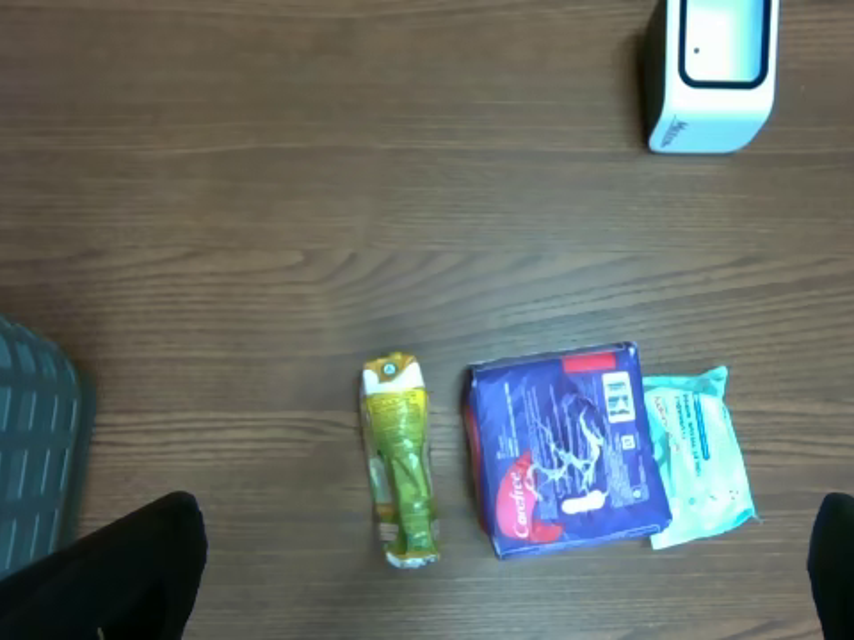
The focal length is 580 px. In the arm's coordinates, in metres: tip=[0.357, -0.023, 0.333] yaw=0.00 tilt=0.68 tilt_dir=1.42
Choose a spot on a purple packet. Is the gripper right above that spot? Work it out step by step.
Purple packet: at (568, 477)
Spot straight below the gripper: (440, 466)
Gap right in the image ≈ 0.081 m
Gap up in the image ≈ -0.005 m
Image right, in the arm's axes = (cos(yaw), sin(yaw)) = (cos(0.00), sin(0.00)) = (1.000, 0.000)
Image up, in the arm's axes = (-sin(yaw), cos(yaw)) = (0.000, 1.000)
Move = gap right * image right + gap up * image up = 0.081 * (1.000, 0.000) + (-0.005) * (0.000, 1.000) = (0.081, -0.005) m
Target = tip + move = (0.357, -0.023) + (0.081, -0.005) = (0.438, -0.028) m
Distance to move = sqrt(0.081^2 + (-0.005)^2) = 0.081 m
Lined up (within 0.02 m)? 0.081 >= 0.02, so no
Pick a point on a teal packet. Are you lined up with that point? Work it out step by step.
Teal packet: at (698, 454)
Spot straight below the gripper: (440, 466)
Gap right in the image ≈ 0.183 m
Gap up in the image ≈ 0.010 m
Image right, in the arm's axes = (cos(yaw), sin(yaw)) = (cos(0.00), sin(0.00)) = (1.000, 0.000)
Image up, in the arm's axes = (-sin(yaw), cos(yaw)) = (0.000, 1.000)
Move = gap right * image right + gap up * image up = 0.183 * (1.000, 0.000) + 0.010 * (0.000, 1.000) = (0.183, 0.010) m
Target = tip + move = (0.357, -0.023) + (0.183, 0.010) = (0.540, -0.013) m
Distance to move = sqrt(0.183^2 + 0.010^2) = 0.183 m
Lined up (within 0.02 m)? 0.183 >= 0.02, so no
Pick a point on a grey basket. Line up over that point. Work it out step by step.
Grey basket: at (9, 400)
Spot straight below the gripper: (440, 466)
Gap right in the image ≈ -0.239 m
Gap up in the image ≈ 0.036 m
Image right, in the arm's axes = (cos(yaw), sin(yaw)) = (cos(0.00), sin(0.00)) = (1.000, 0.000)
Image up, in the arm's axes = (-sin(yaw), cos(yaw)) = (0.000, 1.000)
Move = gap right * image right + gap up * image up = -0.239 * (1.000, 0.000) + 0.036 * (0.000, 1.000) = (-0.239, 0.036) m
Target = tip + move = (0.357, -0.023) + (-0.239, 0.036) = (0.118, 0.013) m
Distance to move = sqrt((-0.239)^2 + 0.036^2) = 0.242 m
Already lined up (within 0.02 m)? 0.242 >= 0.02, so no
